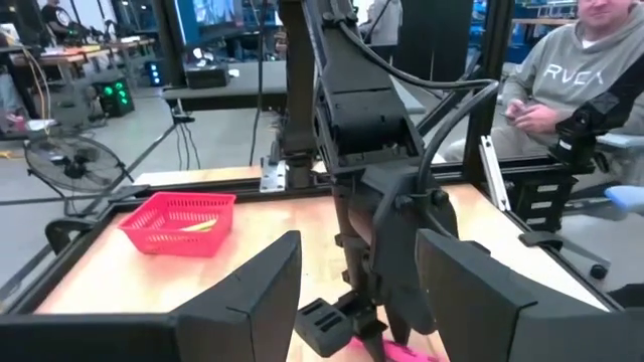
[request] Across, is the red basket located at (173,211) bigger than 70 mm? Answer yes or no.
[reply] yes
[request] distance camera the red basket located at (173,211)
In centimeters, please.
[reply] roughly 58.9 cm
